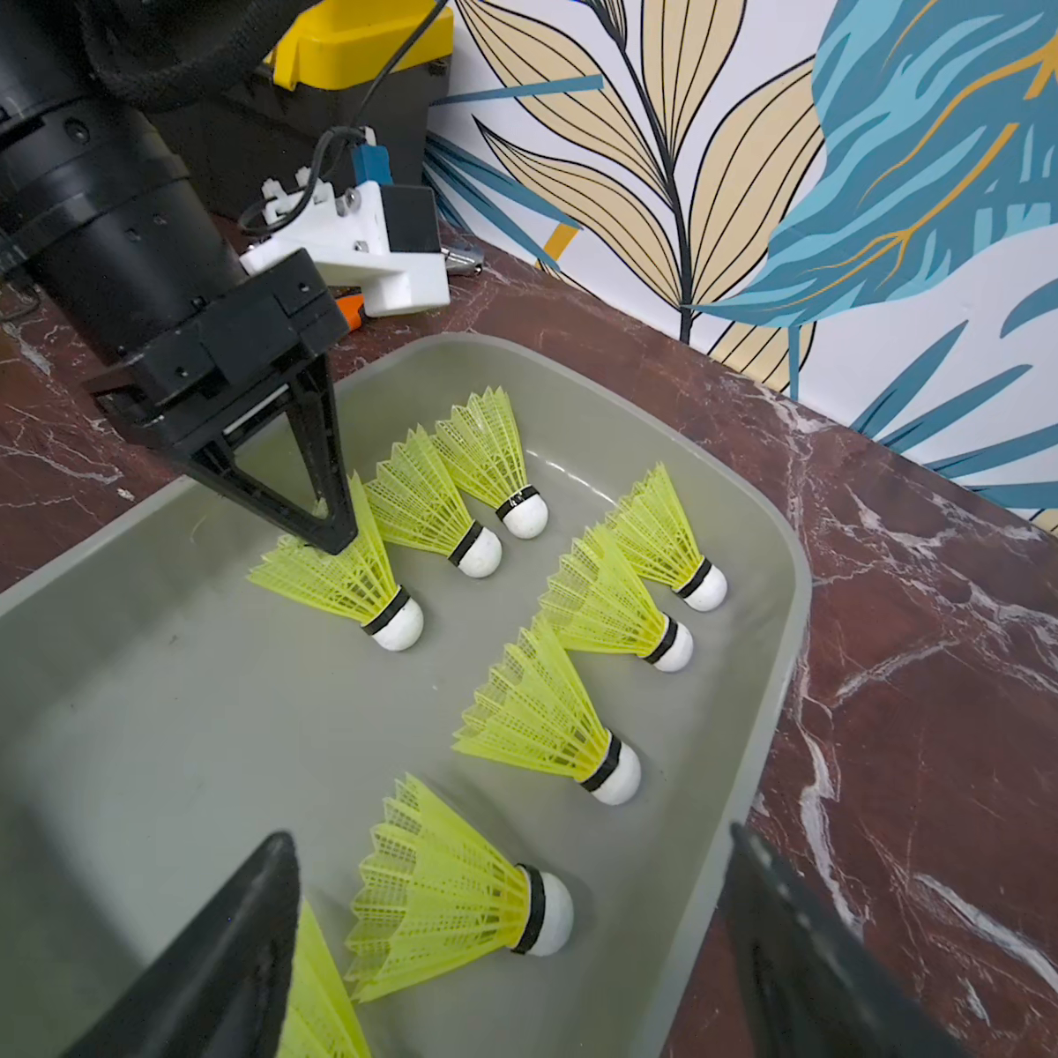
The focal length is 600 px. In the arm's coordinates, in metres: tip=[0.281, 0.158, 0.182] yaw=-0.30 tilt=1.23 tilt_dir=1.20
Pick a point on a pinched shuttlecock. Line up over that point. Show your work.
Pinched shuttlecock: pixel (353, 588)
Going straight down, the gripper lands at: (416, 1007)
Gap right in the picture ≈ -0.049 m
Gap up in the picture ≈ 0.139 m
Picture right, in the arm's axes = (cos(yaw), sin(yaw)) = (cos(-0.30), sin(-0.30)) = (0.955, -0.296)
Picture up, in the arm's axes = (-sin(yaw), cos(yaw)) = (0.296, 0.955)
Move = gap right × picture right + gap up × picture up = -0.049 × (0.955, -0.296) + 0.139 × (0.296, 0.955) = (-0.006, 0.147) m
New position = tip + move = (0.281, 0.158) + (-0.006, 0.147) = (0.275, 0.305) m
Length of the move = √((-0.006)² + 0.147²) = 0.147 m
Lined up to begin with (within 0.02 m)? 0.147 ≥ 0.02, so no
